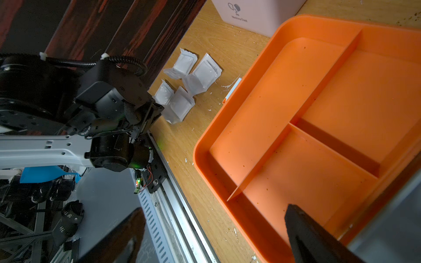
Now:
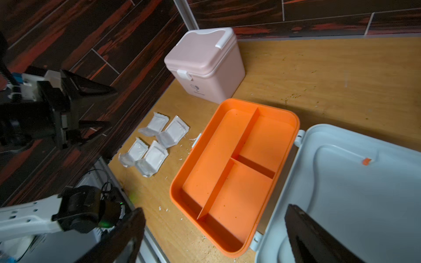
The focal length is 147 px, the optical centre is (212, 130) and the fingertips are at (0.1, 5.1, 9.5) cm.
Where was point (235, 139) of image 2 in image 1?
[300, 93]
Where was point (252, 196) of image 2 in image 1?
[318, 187]
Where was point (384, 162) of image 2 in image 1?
out of view
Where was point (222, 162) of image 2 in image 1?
[273, 127]
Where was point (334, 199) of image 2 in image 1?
out of view
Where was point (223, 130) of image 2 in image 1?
[277, 76]
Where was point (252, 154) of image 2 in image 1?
[329, 122]
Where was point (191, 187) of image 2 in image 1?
[221, 153]
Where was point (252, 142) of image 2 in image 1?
[332, 100]
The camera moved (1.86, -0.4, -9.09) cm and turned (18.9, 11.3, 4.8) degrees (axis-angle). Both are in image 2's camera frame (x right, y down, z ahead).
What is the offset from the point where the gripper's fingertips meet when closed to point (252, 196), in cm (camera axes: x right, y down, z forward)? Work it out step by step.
Match in image 1: (318, 187)
Lens distortion: small
Without the rotation = (318, 187) rotated by (-18.9, -11.3, -4.8) degrees = (300, 232)
Parallax in x = 300 - 252 = 48 px
Pixels from centre = 300 - 212 = 88 px
Depth = (focal length * move right - pixels from centre * move ahead) / parallax = (147 * 1.86 - 88 * (-9.09)) / 48 = (273.42 - (-799.92)) / 48 = 1073.34 / 48 = 22.4 cm
Right of the camera ~ 5.9 cm
Down from the camera ~ 9.3 cm
From the fingertips = (right, down, depth) - fingertips = (5.9, 9.3, 22.4) - (0.1, 5.1, 9.5) = (5.8, 4.2, 12.9) cm
Would closing now pinch that exact spot? no
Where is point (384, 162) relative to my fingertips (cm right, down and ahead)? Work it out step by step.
Match in image 1: out of view, so can't triangulate
Depth ~ 19.3 cm
Right of the camera ~ 22.5 cm
Down from the camera ~ 3.9 cm
From the fingertips = (right, down, depth) - fingertips = (22.5, 3.9, 19.3) - (0.1, 5.1, 9.5) = (22.4, -1.2, 9.8) cm
Would closing now pinch that exact spot? no
